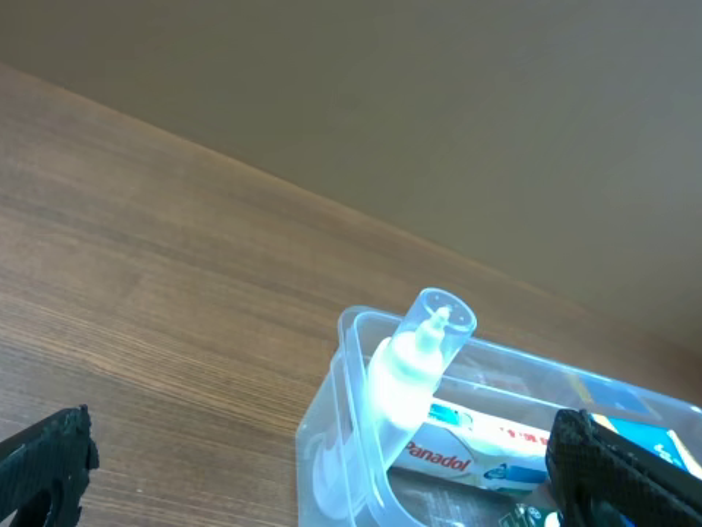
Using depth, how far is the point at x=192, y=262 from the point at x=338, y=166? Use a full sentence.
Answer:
The distance separating the point at x=192, y=262 and the point at x=338, y=166 is roughly 26.4 centimeters.
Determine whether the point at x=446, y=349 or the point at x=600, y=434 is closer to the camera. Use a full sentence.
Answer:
In the comparison between the point at x=446, y=349 and the point at x=600, y=434, the closer to the camera is the point at x=600, y=434.
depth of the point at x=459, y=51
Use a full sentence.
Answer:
The photo places the point at x=459, y=51 at a depth of 52.6 centimeters.
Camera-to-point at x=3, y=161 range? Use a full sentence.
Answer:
Seen from the camera, the point at x=3, y=161 lies at a depth of 38.4 centimeters.
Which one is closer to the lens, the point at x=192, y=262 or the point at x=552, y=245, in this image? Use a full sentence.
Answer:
Of the point at x=192, y=262 and the point at x=552, y=245, nearest the camera position is the point at x=192, y=262.
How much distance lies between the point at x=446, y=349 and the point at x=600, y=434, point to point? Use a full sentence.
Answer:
The actual distance between the point at x=446, y=349 and the point at x=600, y=434 is close to 14.0 centimeters.
